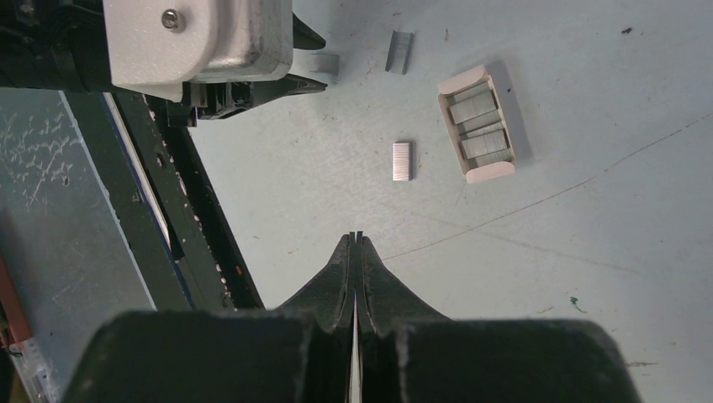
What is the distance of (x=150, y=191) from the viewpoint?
0.377 metres

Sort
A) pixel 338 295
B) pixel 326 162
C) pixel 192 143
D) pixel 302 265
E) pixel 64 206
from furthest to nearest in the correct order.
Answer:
pixel 64 206, pixel 192 143, pixel 302 265, pixel 326 162, pixel 338 295

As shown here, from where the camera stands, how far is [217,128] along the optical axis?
32.5cm

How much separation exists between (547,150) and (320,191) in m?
0.163

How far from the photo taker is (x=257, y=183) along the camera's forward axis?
31.6 centimetres

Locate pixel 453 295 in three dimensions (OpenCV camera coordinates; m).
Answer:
(0.067, 0.067, 0.259)

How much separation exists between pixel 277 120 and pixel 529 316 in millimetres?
236

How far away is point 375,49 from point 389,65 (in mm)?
16

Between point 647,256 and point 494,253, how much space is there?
8.3 cm

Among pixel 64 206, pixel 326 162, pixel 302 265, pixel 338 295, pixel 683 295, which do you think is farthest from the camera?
pixel 64 206

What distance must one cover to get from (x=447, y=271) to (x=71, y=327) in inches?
21.59

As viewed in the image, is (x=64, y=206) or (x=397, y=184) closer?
(x=397, y=184)

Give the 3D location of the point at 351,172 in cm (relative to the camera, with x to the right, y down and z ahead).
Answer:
(-0.6, -2.2, 27.5)

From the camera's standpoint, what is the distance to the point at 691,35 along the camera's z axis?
17.9cm

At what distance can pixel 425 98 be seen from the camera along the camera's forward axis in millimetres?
240

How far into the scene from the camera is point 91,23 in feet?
0.466

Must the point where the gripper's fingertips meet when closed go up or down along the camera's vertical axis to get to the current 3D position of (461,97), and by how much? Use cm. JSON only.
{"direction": "up", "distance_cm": 8.3}

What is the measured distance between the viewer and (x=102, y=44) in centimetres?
14.6

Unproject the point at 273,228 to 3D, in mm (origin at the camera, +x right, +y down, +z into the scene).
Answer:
(-75, 24, 319)

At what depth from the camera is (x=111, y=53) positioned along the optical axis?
96 mm

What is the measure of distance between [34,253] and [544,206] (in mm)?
652

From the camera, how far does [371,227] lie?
0.908 ft

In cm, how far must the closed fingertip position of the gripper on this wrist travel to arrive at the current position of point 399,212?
11.9

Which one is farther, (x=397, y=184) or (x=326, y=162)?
(x=326, y=162)

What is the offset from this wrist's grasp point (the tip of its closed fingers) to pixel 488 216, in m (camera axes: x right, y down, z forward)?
(0.086, -0.007, 0.088)

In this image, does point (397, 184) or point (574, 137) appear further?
point (397, 184)

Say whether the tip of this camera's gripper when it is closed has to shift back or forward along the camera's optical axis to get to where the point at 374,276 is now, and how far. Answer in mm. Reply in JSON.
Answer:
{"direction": "back", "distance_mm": 52}
